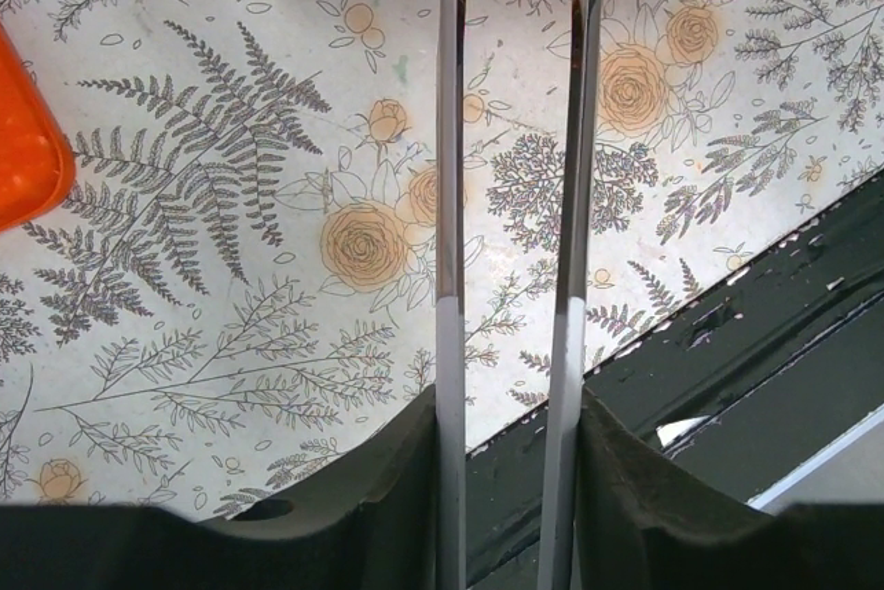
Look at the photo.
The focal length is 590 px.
To be in line with the glossy orange box at pixel (3, 161), the fingertips should slide 8.2 inches left.
The fingertips would come level with the glossy orange box at pixel (3, 161) after a forward move of 4.8 inches.
